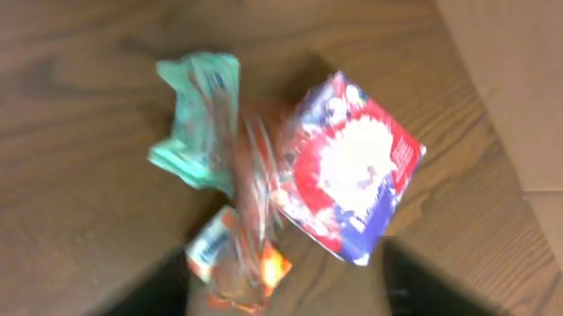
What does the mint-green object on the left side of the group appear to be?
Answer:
It appears to be a small, crinkled packet or wrapper.
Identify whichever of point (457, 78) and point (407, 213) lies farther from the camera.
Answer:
point (457, 78)
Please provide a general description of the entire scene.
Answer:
Several small, colorful items that look like wrappers or packets lie on a brown, wood-grained surface, including a mint-green one, one in red, white and blue, and one in orange and white. A blurry reddish-brown streak runs among them, and a plain beige area is visible at the upper right. Dark, out-of-focus shapes appear along the bottom edge.
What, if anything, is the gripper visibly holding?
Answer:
The gripper does not appear to be holding anything.
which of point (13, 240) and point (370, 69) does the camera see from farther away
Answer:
point (370, 69)
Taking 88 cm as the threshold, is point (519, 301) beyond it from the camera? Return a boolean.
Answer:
false
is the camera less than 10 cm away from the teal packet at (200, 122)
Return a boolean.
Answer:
false
